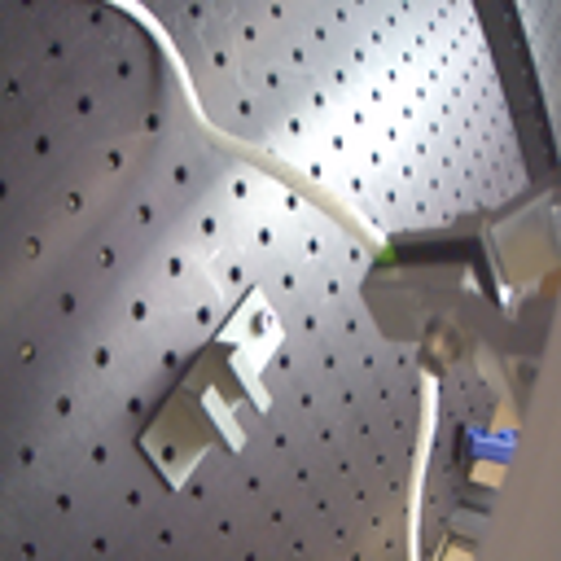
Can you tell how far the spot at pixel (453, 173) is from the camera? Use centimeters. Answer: ~36.9cm
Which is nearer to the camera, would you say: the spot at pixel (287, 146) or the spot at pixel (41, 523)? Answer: The spot at pixel (41, 523)
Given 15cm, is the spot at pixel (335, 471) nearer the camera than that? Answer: No
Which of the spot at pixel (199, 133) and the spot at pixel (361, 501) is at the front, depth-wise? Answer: The spot at pixel (199, 133)
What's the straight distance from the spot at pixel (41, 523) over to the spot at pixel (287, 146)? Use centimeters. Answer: ~20.2cm
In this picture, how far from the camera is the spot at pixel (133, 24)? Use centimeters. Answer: ~20.9cm
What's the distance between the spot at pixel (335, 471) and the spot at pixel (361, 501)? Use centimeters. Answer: ~3.5cm
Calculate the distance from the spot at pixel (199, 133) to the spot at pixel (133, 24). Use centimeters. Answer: ~5.6cm
